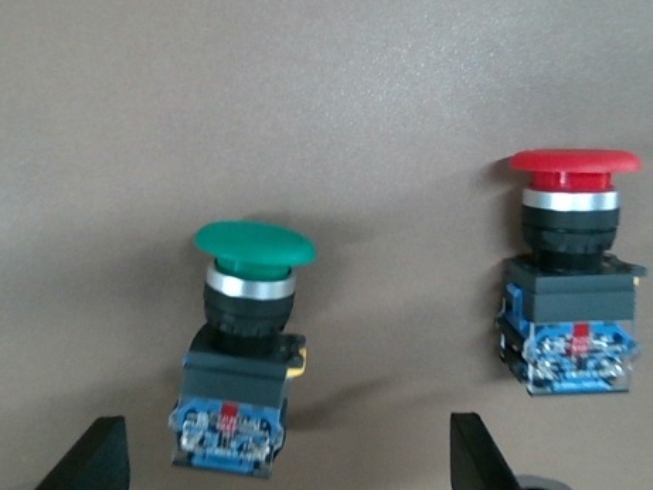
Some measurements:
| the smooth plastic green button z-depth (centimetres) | 16.8 |
